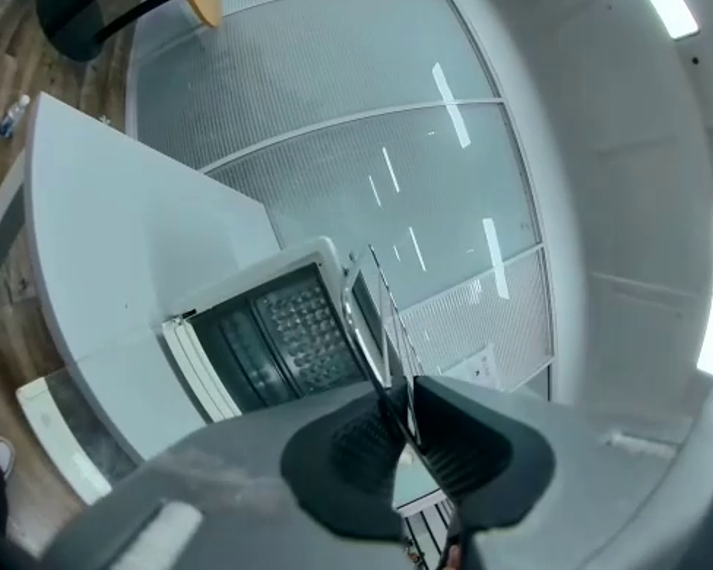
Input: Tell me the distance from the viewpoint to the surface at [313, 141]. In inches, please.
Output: Around 39 in.
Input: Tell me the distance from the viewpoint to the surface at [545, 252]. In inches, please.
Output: Around 47 in.
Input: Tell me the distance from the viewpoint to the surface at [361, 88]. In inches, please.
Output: Around 37 in.
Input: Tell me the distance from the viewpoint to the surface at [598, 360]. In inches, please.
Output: Around 62 in.
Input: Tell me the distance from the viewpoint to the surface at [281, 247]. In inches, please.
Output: Around 42 in.
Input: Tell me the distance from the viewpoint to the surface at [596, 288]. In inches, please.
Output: Around 53 in.
